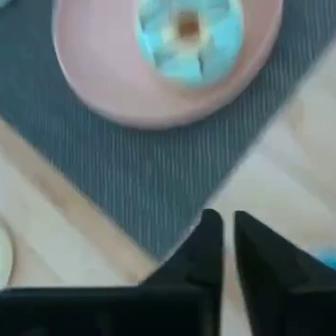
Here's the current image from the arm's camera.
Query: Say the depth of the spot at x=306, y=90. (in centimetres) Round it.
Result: 23 cm, roughly.
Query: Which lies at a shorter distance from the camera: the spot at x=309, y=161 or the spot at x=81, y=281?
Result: Closer: the spot at x=309, y=161
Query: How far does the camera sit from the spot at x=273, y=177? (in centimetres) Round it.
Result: Approximately 23 cm.
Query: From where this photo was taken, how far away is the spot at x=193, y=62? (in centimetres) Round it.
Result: 22 cm.
